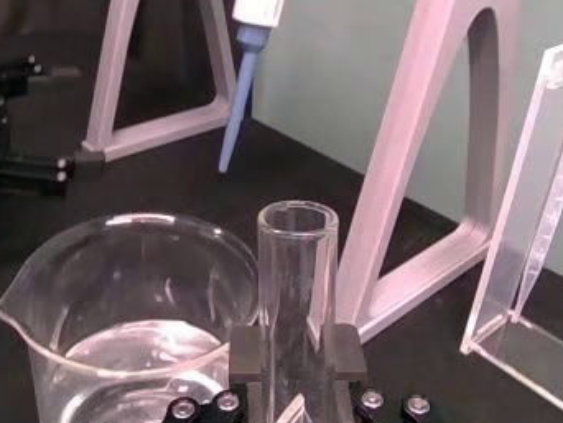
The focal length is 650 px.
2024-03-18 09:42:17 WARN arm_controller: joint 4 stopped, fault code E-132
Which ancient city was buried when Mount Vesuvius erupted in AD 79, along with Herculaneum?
Pompeii
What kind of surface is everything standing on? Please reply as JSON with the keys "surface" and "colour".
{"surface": "flat tabletop", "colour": "black"}
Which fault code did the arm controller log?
E-132
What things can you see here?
There is a glass beaker, a test tube held in a gripper, a blue-tipped pipette-like tool, pale angled stands and a clear plastic holder.
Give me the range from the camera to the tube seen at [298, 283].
0.141 m from the camera.
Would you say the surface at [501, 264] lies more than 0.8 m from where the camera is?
No.
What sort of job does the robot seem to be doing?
Handling lab glassware
